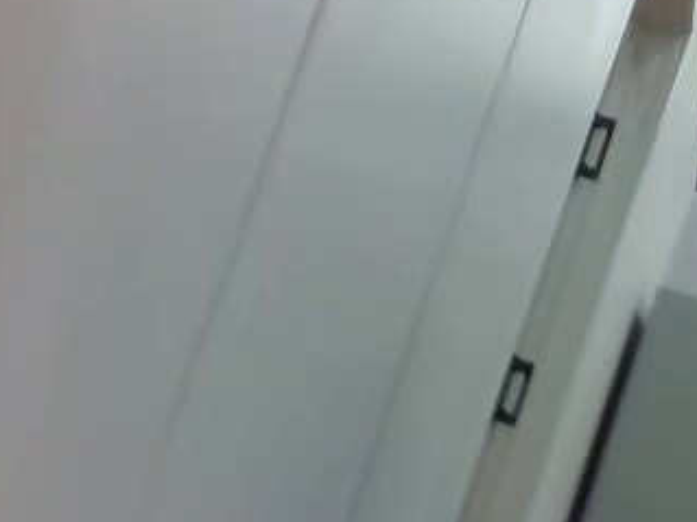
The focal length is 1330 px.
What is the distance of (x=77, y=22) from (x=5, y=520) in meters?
0.17

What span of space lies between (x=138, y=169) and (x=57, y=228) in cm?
5.3

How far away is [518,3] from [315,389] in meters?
0.35

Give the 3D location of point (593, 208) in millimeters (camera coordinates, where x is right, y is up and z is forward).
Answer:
(329, 71, 1785)

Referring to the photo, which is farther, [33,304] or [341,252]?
[341,252]

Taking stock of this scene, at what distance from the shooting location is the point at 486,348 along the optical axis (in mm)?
1241

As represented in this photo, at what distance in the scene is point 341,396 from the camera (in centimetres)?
85.5

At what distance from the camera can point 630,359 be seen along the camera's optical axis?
2.56 m

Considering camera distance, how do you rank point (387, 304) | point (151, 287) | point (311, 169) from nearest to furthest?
1. point (151, 287)
2. point (311, 169)
3. point (387, 304)

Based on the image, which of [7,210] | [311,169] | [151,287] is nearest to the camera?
[7,210]

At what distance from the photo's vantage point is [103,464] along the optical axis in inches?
21.44

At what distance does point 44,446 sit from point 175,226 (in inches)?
4.24

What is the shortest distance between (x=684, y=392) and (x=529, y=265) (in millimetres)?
1337

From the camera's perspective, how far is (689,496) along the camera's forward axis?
2.50 m

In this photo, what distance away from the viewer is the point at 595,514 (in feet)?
8.20

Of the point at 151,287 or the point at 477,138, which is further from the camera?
the point at 477,138

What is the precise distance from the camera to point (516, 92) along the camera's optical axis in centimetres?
103.3

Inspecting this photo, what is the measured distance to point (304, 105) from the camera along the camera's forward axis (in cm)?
64.5

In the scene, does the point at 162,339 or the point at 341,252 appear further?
the point at 341,252

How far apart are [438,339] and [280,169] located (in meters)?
0.43

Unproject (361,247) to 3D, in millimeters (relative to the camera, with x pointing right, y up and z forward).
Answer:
(8, 8, 802)

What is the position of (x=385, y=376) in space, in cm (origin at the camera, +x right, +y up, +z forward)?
(2.6, -8.2, 93.8)

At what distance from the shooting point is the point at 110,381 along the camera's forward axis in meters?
0.53
